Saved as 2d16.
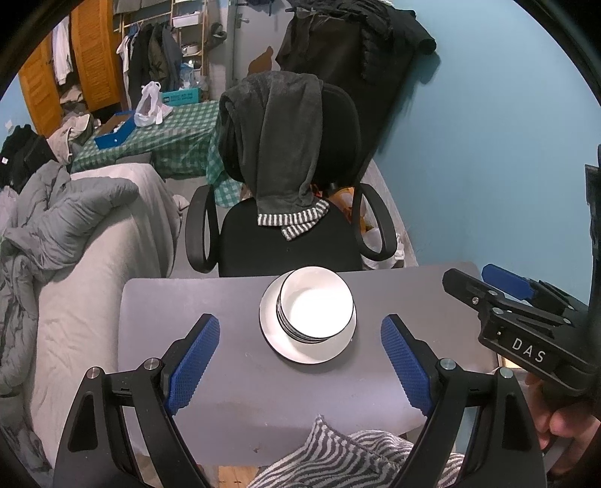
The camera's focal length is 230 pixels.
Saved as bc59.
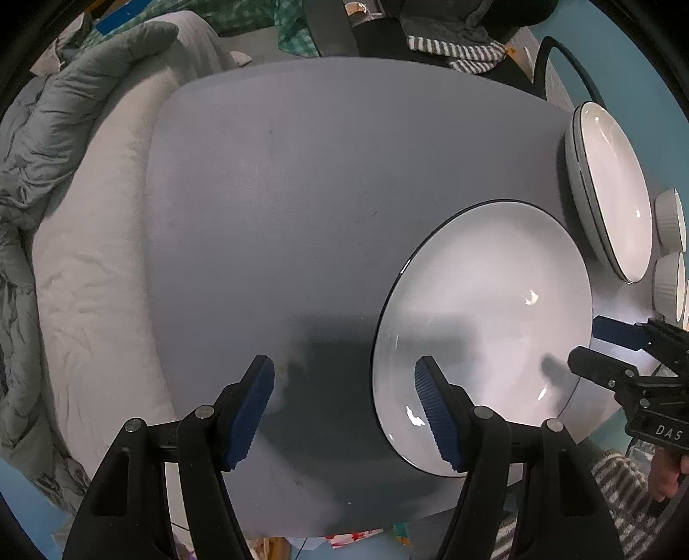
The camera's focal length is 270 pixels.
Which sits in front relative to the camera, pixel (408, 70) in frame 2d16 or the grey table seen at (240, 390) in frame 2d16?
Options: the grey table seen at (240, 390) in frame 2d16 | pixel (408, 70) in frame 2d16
the grey table seen at (240, 390) in frame 2d16
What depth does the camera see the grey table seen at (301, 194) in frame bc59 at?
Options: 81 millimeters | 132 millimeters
132 millimeters
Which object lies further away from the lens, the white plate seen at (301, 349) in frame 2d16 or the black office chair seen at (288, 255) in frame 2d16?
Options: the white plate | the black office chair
the black office chair
